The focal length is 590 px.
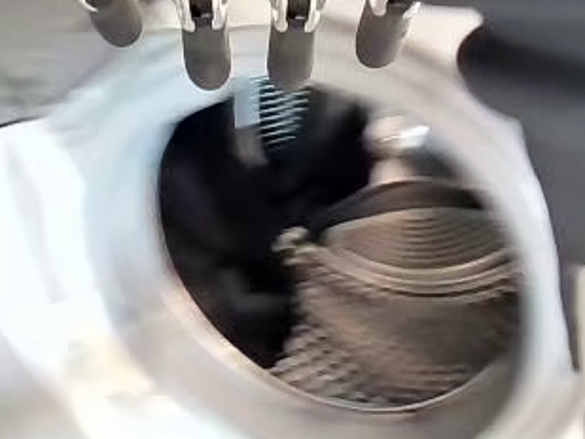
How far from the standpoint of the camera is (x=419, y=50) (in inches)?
11.35

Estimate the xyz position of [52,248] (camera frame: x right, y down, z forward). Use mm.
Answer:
(-176, 21, 424)

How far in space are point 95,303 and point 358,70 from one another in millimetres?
264

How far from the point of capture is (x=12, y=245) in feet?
1.402

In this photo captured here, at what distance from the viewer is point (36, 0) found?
278 mm

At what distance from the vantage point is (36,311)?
0.447 meters

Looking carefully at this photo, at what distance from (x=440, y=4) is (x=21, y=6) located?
0.270 meters

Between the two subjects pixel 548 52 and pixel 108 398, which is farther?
pixel 108 398

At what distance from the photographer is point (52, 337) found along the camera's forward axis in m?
0.454

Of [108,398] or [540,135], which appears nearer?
[540,135]

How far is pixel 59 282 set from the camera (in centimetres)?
43.4

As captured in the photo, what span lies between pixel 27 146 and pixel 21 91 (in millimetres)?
74

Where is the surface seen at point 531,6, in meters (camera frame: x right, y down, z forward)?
(0.023, -0.020, 0.057)

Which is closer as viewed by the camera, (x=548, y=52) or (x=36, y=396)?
(x=548, y=52)

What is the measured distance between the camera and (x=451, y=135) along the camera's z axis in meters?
0.300

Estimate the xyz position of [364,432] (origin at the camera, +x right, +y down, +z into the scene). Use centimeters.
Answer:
(5.2, 15.5, 43.3)

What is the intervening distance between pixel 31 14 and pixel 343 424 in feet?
1.132

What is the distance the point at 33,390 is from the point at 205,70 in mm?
410

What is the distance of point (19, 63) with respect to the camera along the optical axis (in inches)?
12.14

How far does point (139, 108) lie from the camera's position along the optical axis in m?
0.354

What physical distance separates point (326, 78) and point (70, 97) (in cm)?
14.5
